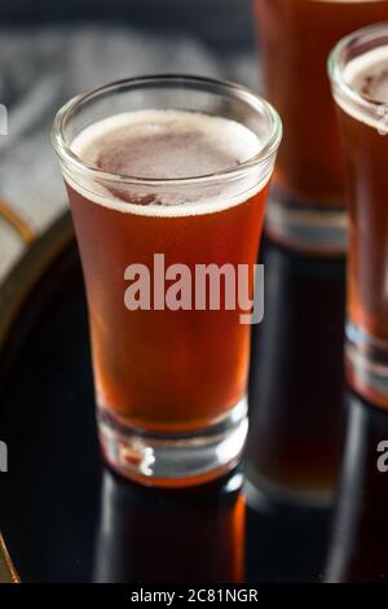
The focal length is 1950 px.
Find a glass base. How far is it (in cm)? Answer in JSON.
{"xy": [173, 450], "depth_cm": 49.5}
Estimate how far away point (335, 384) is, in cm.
53.7
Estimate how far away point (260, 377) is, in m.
0.540
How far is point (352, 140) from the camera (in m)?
0.502
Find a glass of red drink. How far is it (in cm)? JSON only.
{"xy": [177, 217], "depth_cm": 45.8}
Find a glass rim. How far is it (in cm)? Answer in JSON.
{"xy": [170, 180], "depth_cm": 45.2}
